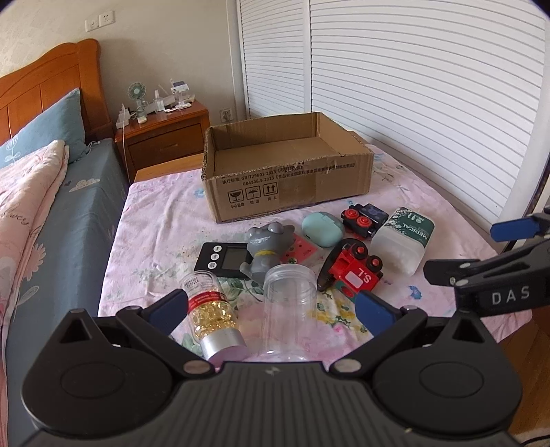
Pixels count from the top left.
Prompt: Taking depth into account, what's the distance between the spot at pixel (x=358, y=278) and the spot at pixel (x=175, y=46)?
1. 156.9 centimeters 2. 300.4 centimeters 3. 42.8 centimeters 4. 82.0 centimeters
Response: 1

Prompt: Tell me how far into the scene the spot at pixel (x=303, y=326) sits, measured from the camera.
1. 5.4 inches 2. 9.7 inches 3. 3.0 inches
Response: 2

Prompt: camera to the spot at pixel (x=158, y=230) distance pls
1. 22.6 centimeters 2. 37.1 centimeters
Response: 2

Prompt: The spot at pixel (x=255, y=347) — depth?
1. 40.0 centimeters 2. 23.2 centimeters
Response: 2

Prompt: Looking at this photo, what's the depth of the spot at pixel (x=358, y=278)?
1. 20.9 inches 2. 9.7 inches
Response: 2

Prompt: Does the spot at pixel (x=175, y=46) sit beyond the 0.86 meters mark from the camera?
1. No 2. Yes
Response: 2

